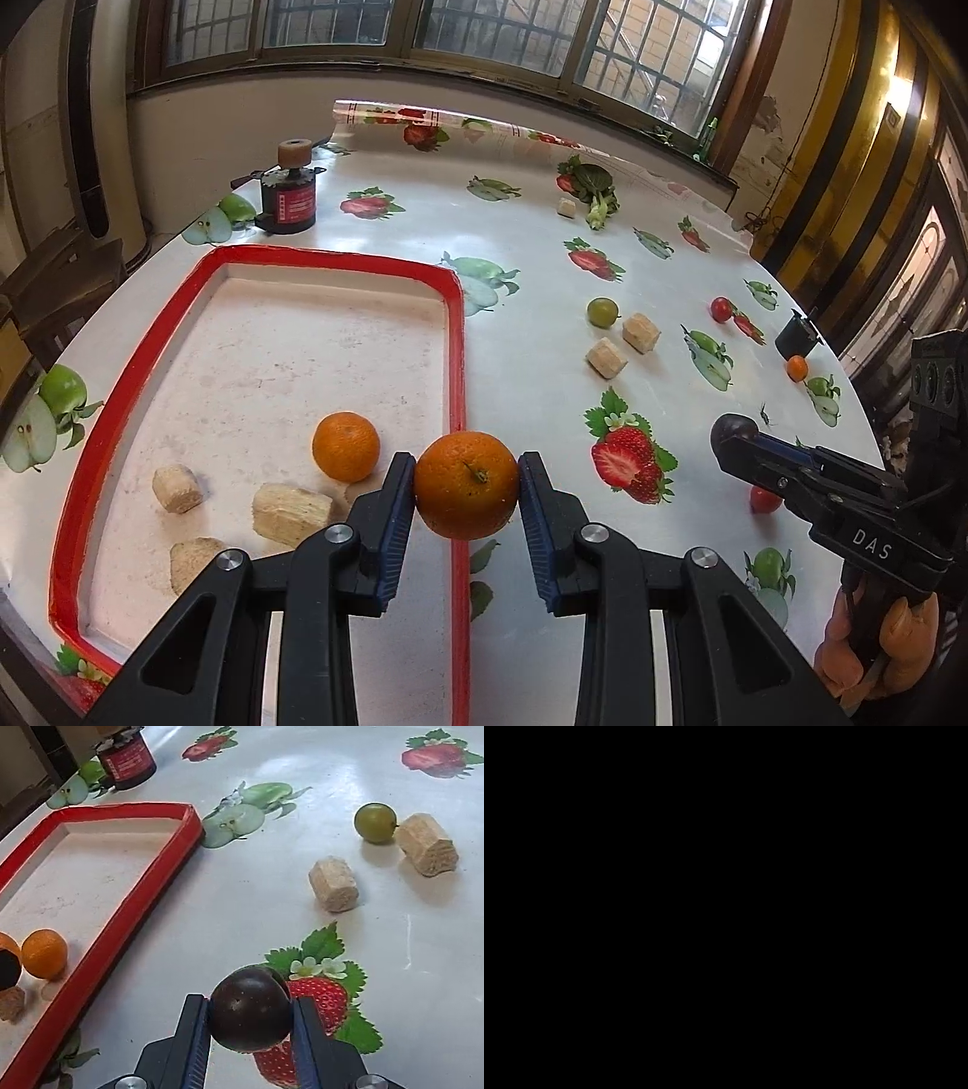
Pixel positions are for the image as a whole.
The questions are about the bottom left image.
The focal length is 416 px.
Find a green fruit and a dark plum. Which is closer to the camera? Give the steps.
Green fruit: at (376, 822), depth ~ 24.9 cm
Dark plum: at (251, 1008), depth ~ 11.1 cm
Compare the depths: 11.1 < 24.9
Answer: dark plum
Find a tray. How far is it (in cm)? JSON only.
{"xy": [129, 902], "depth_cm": 25.8}
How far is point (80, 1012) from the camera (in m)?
0.237
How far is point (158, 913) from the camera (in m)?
0.283
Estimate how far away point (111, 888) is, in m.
0.318
